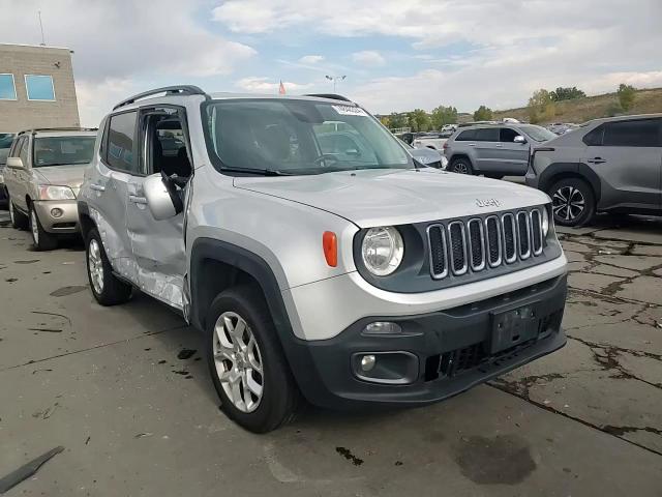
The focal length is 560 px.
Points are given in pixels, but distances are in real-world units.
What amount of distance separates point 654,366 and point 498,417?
1344 mm

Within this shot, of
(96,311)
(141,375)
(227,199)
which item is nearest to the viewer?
(227,199)

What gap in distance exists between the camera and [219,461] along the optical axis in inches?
107

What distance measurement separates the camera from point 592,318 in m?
4.57

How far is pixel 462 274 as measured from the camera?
2.54m

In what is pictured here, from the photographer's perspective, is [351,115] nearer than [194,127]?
No

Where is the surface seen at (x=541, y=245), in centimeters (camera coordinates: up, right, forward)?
(1, 114, 304)

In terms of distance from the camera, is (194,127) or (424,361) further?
(194,127)

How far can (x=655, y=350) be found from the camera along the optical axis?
390 cm

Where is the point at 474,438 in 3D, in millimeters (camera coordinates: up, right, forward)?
(-970, 732, 2863)

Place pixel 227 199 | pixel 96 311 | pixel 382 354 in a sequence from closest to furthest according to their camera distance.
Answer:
1. pixel 382 354
2. pixel 227 199
3. pixel 96 311

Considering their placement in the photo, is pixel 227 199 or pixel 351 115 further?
pixel 351 115

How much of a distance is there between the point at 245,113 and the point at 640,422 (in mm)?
2887

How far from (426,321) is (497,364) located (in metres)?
0.58

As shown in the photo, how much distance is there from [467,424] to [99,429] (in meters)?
1.98

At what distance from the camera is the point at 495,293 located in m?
2.57

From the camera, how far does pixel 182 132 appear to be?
3.59m

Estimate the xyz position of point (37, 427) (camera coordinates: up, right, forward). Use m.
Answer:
(-0.98, -1.60, 3.06)

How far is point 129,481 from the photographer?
2568 mm

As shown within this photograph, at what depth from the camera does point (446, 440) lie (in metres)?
2.85

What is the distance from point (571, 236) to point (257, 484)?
263 inches

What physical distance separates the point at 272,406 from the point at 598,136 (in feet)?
24.6

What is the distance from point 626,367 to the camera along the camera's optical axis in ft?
12.0
